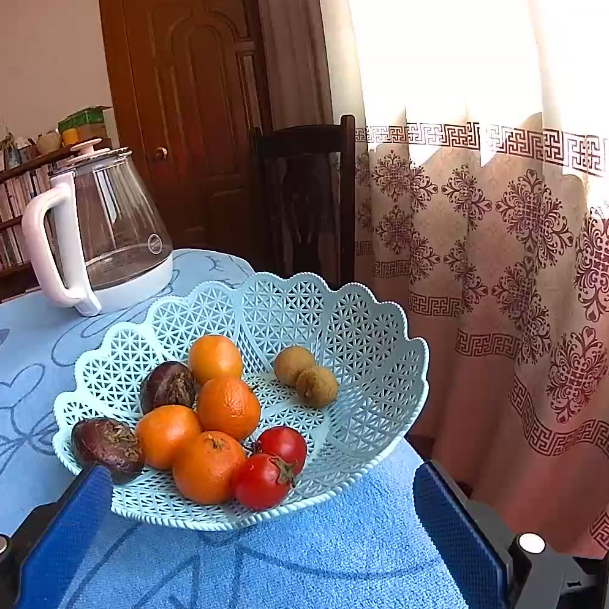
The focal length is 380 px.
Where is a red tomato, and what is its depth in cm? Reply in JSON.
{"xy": [279, 440], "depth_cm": 18.8}
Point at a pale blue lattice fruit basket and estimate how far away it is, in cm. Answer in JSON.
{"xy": [353, 332], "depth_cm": 25.1}
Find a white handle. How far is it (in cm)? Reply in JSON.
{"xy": [81, 296], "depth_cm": 38.9}
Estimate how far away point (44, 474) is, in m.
0.217
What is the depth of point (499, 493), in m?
0.542
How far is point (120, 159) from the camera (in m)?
0.370
